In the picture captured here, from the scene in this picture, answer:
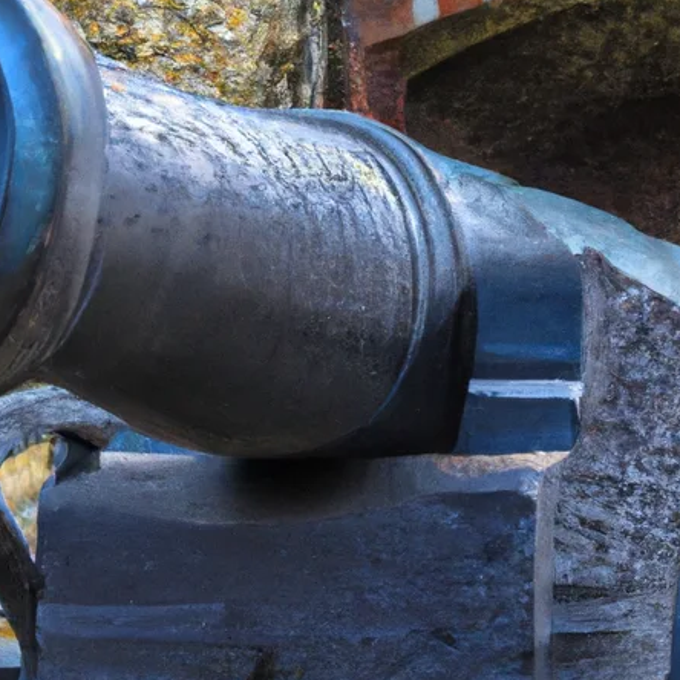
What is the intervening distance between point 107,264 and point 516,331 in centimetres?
64

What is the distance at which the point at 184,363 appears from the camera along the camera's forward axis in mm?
1838

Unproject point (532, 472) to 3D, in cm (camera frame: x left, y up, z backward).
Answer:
(-22, -15, -208)

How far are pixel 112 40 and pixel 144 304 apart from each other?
3.28 meters

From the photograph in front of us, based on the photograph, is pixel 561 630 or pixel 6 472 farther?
pixel 6 472

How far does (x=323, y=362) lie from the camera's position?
1960 mm

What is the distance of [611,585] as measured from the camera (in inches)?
85.7

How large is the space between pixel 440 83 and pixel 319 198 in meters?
4.79

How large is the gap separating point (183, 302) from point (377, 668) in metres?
0.57

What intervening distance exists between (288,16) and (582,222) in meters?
3.58

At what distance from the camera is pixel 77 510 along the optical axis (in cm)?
227

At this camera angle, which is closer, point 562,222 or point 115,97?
point 115,97

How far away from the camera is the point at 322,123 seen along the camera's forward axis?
7.18 feet

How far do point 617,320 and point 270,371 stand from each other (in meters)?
0.55

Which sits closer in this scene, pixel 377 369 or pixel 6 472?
pixel 377 369

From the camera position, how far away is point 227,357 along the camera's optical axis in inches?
73.5

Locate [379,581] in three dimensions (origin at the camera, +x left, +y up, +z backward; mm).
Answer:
(-45, -281, -2104)

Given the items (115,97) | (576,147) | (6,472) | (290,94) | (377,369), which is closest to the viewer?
(115,97)

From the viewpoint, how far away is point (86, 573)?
225 centimetres

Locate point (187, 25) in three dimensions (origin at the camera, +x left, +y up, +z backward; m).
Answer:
(0.42, 0.87, -5.14)

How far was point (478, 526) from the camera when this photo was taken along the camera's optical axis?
2.07 meters

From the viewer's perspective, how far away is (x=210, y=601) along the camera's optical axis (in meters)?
2.17

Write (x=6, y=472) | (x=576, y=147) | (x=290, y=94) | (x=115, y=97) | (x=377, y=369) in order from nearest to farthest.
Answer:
(x=115, y=97) < (x=377, y=369) < (x=6, y=472) < (x=290, y=94) < (x=576, y=147)
